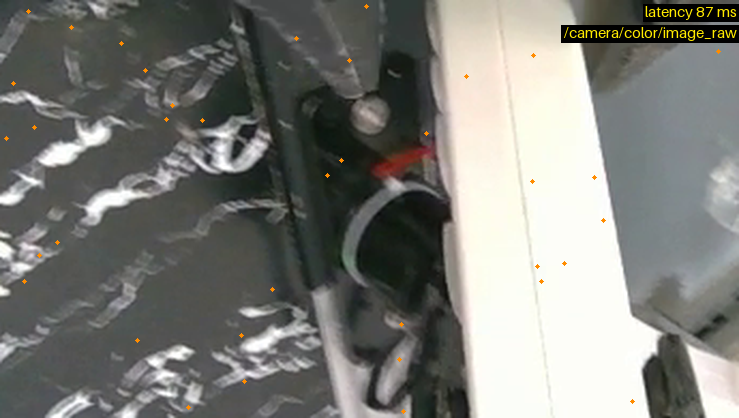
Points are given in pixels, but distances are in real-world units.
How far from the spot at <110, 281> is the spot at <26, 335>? ~4.2cm
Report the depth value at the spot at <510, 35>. ~12.0cm
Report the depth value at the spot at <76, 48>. ~37.2cm
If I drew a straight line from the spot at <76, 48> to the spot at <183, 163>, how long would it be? ~7.8cm
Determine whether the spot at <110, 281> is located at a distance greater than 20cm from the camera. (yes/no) yes
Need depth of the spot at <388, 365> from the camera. ~57.2cm
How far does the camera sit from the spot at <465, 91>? ~11.7cm
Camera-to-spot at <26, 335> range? ~42.5cm
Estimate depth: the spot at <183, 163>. ~42.9cm
